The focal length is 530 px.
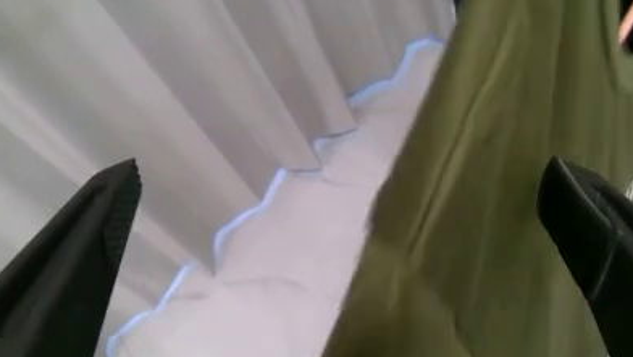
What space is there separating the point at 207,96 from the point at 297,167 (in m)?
0.387

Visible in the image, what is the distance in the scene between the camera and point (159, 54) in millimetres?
1148

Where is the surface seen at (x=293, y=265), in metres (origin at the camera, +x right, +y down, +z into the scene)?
(-0.063, 0.230, 1.384)

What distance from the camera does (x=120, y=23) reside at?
106.3 cm

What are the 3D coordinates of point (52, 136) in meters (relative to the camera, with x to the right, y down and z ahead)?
(-0.544, -0.086, 1.063)

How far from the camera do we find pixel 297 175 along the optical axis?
1.573 metres

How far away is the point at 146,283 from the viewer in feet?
4.675

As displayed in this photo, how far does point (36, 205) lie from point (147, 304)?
18.02 inches

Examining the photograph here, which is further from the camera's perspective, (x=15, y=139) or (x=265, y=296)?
(x=265, y=296)

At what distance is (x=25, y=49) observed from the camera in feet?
3.187

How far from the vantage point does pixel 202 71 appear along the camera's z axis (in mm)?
1248

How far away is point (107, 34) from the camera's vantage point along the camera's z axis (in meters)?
1.058

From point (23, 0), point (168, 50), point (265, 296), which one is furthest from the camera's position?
point (265, 296)

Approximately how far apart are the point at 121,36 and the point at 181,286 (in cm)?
72.1

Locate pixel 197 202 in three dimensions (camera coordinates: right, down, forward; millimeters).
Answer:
(-324, 67, 1426)

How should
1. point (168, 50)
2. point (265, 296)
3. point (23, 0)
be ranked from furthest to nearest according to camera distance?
point (265, 296) → point (168, 50) → point (23, 0)

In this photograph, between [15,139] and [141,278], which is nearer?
[15,139]

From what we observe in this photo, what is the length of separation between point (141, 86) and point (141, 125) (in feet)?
0.324

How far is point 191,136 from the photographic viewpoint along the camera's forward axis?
129.9 centimetres

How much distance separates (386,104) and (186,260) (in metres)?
0.754

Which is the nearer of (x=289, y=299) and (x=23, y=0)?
(x=23, y=0)

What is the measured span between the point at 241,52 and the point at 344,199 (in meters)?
0.483

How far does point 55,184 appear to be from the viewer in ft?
3.744
